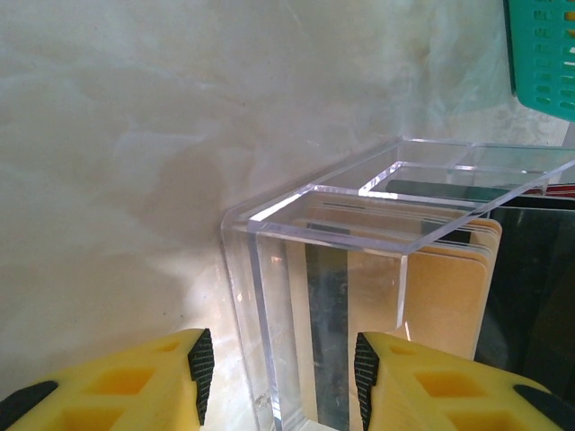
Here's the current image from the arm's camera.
Relative to the end effector, the teal basket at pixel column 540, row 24 falls on the right.
To be level with the teal basket, the gripper must still advance 13.9 cm.
The up/down move of the end effector in its own frame that lines it up with the teal basket is 8.3 cm up.
